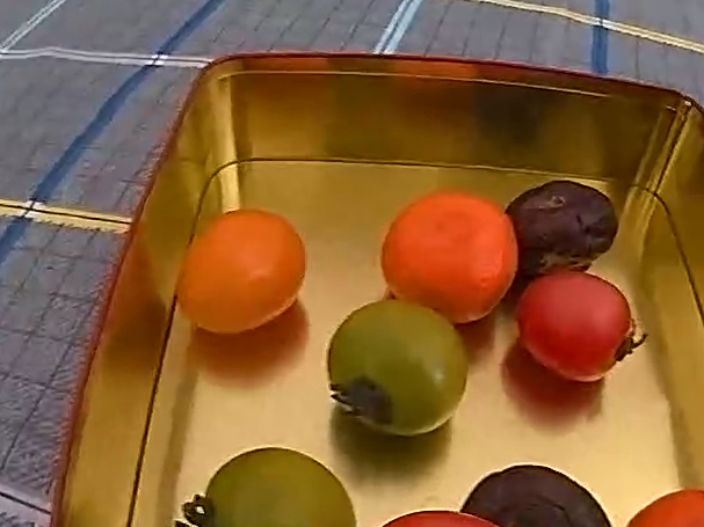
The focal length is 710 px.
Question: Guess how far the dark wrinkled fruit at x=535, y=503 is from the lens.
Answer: Maybe 157 millimetres.

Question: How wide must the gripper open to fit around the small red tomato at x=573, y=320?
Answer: About 31 millimetres.

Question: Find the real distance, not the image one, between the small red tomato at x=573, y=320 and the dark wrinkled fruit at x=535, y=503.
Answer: About 60 millimetres.

